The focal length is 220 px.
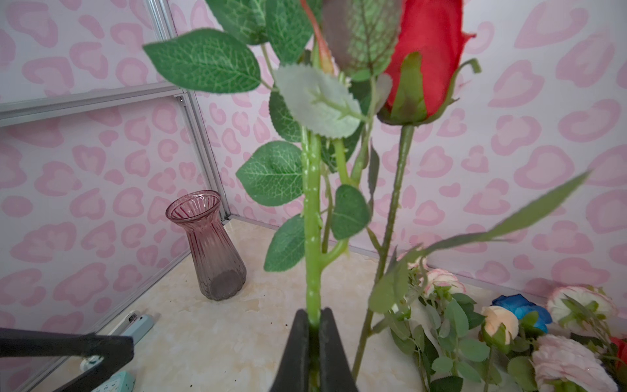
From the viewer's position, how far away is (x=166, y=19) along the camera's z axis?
0.53 m

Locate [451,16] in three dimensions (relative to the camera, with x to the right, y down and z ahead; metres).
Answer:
(0.065, -0.079, 0.101)

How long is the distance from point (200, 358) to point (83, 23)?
25.18 inches

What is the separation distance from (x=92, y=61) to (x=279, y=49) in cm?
60.9

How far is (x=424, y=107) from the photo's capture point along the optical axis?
4.30 inches

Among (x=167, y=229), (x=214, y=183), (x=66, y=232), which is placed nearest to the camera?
(x=66, y=232)

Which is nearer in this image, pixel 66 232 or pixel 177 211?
pixel 177 211

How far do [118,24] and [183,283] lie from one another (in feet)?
1.84

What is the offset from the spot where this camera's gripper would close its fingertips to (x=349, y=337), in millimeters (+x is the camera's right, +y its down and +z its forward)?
(71, 191, 310)

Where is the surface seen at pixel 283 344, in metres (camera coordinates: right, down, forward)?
(-0.051, 0.253, 0.403)

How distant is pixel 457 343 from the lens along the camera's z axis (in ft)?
1.11

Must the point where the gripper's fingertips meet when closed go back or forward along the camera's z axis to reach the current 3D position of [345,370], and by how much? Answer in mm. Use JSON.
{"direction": "back", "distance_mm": 32}

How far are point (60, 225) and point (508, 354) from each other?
83.6cm

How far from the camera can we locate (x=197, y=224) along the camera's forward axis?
0.40 meters

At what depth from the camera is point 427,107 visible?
0.360 feet

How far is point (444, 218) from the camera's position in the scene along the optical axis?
472 millimetres

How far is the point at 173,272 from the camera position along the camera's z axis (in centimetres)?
56.9

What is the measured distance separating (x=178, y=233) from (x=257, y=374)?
474mm

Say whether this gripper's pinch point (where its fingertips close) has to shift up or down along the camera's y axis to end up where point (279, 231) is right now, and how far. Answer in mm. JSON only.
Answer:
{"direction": "up", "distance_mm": 36}

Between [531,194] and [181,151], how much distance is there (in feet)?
2.68

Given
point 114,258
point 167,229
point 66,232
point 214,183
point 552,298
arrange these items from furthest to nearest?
point 214,183
point 167,229
point 114,258
point 66,232
point 552,298

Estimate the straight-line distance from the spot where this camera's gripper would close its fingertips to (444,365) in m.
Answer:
0.36

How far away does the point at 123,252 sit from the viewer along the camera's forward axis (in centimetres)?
54.9

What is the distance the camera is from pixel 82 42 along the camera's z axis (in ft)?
1.41

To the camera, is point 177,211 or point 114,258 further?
point 114,258

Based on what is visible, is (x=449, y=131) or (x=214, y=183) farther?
(x=214, y=183)

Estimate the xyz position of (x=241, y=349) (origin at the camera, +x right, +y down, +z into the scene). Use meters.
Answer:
(-0.128, 0.261, 0.402)
